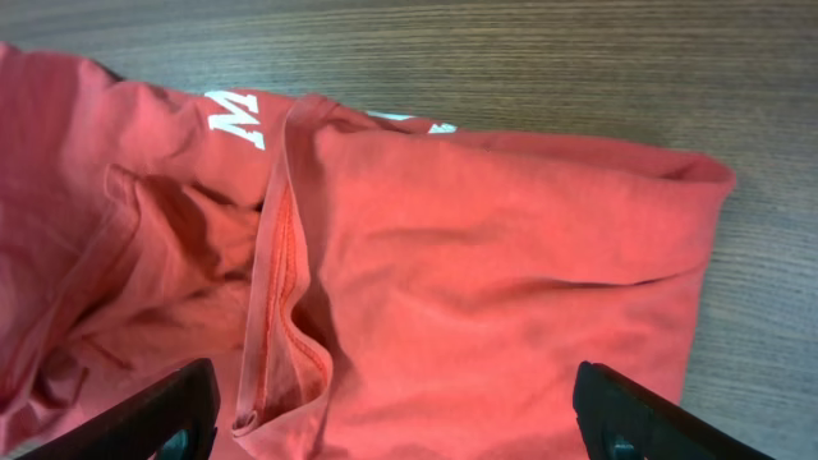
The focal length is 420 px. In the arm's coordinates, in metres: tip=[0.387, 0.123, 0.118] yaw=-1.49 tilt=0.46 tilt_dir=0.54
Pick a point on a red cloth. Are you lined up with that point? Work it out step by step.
Red cloth: at (464, 260)
Going straight down, the gripper lands at: (453, 297)
Error right in the image ≈ 0.005 m
Error up in the image ≈ 0.019 m
Image right, in the arm's axes = (cos(yaw), sin(yaw)) = (cos(-1.49), sin(-1.49)) = (0.081, -0.997)
Image up, in the arm's axes = (-sin(yaw), cos(yaw)) = (0.997, 0.081)
Move = error right × image right + error up × image up = 0.005 × (0.081, -0.997) + 0.019 × (0.997, 0.081) = (0.019, -0.003) m
New position = tip + move = (0.387, 0.123) + (0.019, -0.003) = (0.406, 0.120) m
Length of the move = √(0.019² + (-0.003)²) = 0.019 m
Lined up (within 0.02 m)? 0.019 < 0.02, so yes
